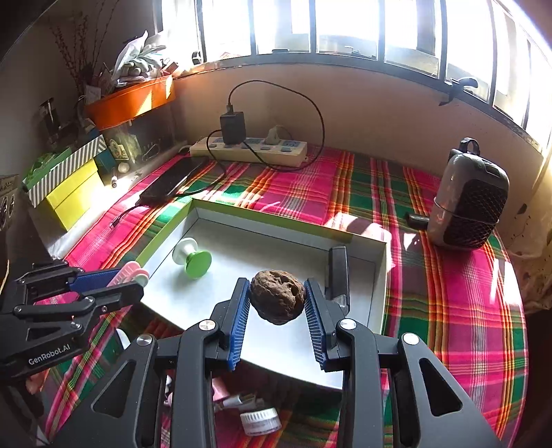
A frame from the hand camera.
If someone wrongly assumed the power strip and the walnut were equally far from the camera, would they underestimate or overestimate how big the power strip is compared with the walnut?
underestimate
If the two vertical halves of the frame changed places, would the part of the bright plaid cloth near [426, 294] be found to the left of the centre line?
yes
